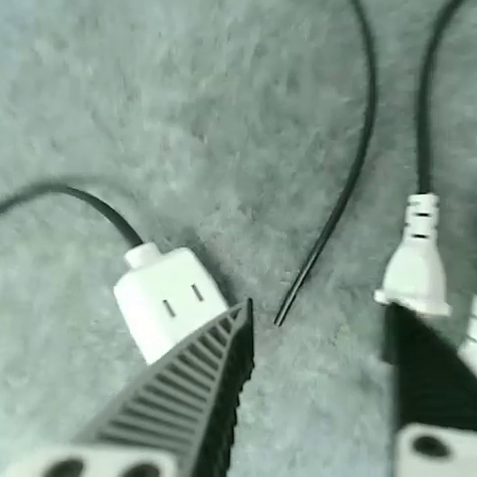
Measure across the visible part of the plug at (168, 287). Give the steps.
Physical span ≈ 3.2 cm
Edges: (124, 318), (201, 264)
Span in the image = sqrt((201 - 124)^2 + (318 - 264)^2) = 94 px
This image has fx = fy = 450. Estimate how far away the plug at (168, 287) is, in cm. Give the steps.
Depth = focal length * physical span / span in the image = 450 * 3.2 / 94 = 15.3 cm
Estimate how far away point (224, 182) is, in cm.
16.2
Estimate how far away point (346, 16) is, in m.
0.145
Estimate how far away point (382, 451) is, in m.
0.161
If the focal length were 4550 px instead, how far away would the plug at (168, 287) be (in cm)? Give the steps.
Depth = focal length * physical span / span in the image = 4550 * 3.2 / 94 = 154.9 cm
